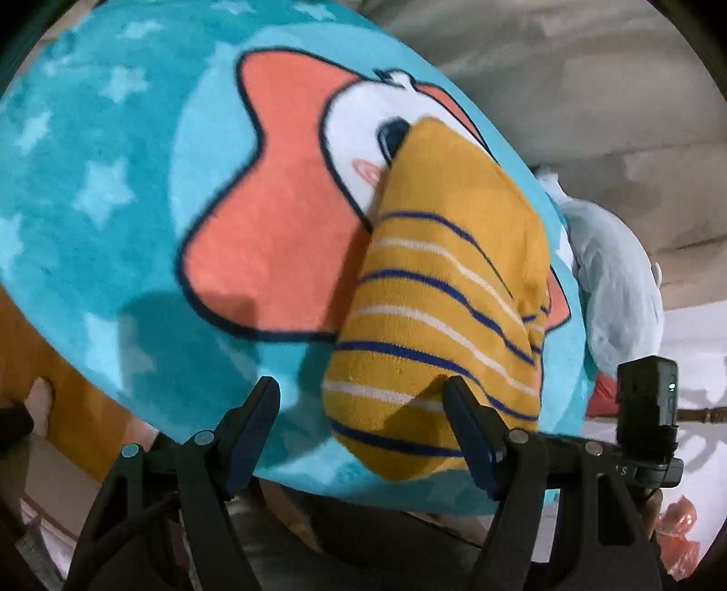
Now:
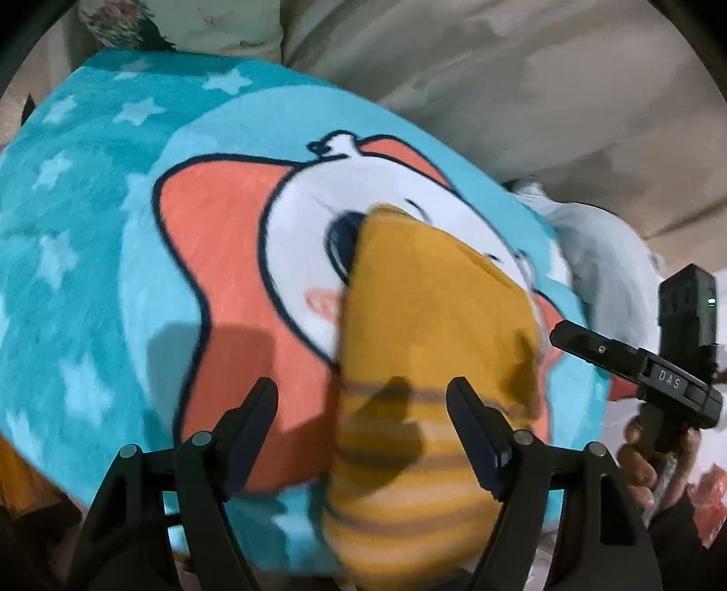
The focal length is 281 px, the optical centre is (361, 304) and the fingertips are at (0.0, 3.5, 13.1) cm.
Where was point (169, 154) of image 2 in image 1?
[258, 38]
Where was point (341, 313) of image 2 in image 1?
[381, 183]
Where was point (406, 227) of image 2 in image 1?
[451, 136]
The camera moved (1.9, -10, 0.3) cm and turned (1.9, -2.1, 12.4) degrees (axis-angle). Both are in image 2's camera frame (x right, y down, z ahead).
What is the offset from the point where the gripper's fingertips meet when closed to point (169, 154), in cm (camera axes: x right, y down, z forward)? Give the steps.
In image 1: (258, 38)
Lens distortion: too large to triangulate
Estimated depth ~ 17.9 cm
Right of the camera ~ -17.1 cm
Down from the camera ~ -13.4 cm
From the fingertips = (right, down, depth) - fingertips = (-17.1, -13.4, 17.9) - (0.0, 3.5, 13.1) = (-17.1, -16.9, 4.8) cm
Between the fingers? no
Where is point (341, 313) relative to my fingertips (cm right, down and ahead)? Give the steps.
In image 1: (381, 183)
Lens distortion: small
With the camera's turn undone = (381, 183) rotated by (-1.9, 2.1, -12.4) degrees = (366, 191)
Disparity in y = 191 - 313 = -122 px
Pixels from centre = 191 - 304 = -113 px
Depth = (focal length * move down - pixels from centre * move ahead) / disparity = (281 * (-10) - (-113) * 0.3) / (-122) = (-2810 - (-33.9)) / (-122) = -2776.1 / (-122) = 22.8 cm
Right of the camera = (x - centre x) * depth / focal length = (341 - 361) * 22.8 / 281 = -1.6 cm
Down from the camera = (y - centre y) * depth / focal length = (313 - 304) * 22.8 / 281 = 0.7 cm
From the fingertips = (right, down, depth) - fingertips = (-1.6, 0.7, 22.8) - (0.0, 3.5, 13.1) = (-1.6, -2.8, 9.7) cm
Between the fingers? no
